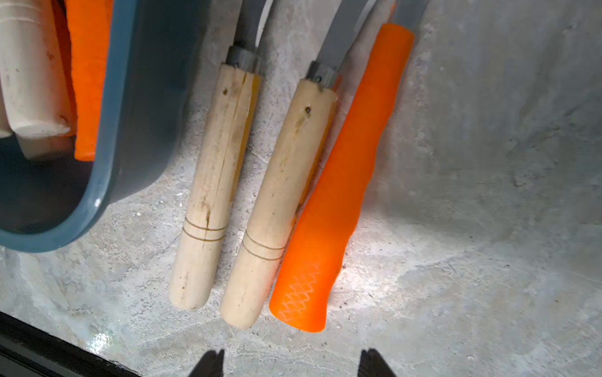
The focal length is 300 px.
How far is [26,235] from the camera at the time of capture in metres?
0.114

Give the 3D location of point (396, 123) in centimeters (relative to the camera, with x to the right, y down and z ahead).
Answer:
(4.6, -2.9, 14.9)

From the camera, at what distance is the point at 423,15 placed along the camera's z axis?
14.0 cm

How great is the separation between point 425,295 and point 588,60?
0.120 m

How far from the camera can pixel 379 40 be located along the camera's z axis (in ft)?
0.450

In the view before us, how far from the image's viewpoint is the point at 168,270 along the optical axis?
0.624ft

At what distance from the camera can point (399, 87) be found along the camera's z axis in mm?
147

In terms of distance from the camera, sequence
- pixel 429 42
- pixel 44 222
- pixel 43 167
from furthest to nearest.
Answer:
pixel 43 167 → pixel 429 42 → pixel 44 222

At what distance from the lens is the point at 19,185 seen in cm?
14.4

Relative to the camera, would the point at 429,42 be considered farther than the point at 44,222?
Yes

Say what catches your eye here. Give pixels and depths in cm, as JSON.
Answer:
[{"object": "table", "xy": [526, 199], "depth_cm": 14.6}]

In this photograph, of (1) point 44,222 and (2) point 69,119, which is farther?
(2) point 69,119

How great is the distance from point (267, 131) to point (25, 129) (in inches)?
4.57

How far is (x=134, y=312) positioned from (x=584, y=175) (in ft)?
0.870

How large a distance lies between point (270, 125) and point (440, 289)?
0.395ft

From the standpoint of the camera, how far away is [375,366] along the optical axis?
0.083 meters

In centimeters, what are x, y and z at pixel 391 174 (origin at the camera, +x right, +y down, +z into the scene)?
(4.5, -0.7, 15.4)

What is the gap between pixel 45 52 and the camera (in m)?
0.138
